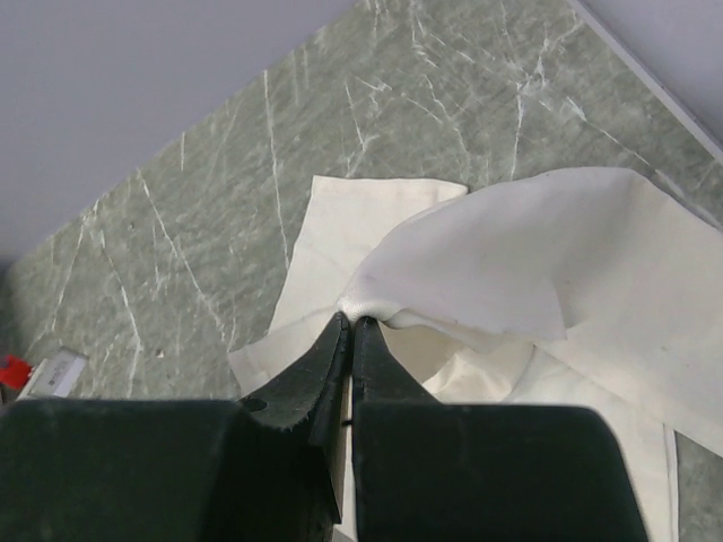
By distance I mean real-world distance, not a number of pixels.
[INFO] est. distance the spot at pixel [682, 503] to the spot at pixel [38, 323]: 80.1cm
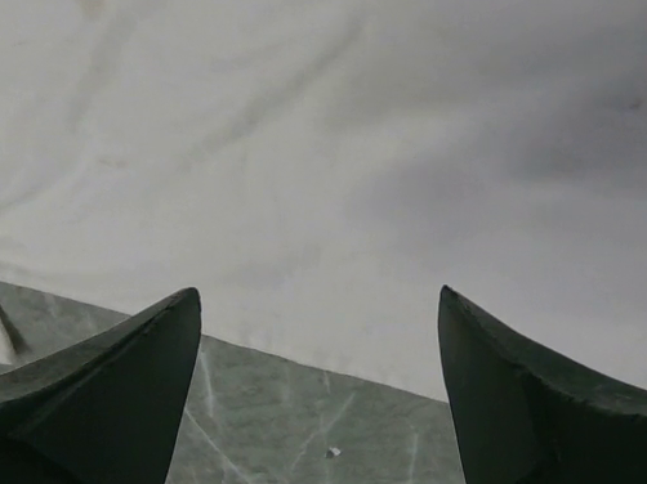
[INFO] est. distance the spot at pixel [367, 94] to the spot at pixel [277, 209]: 6.7cm
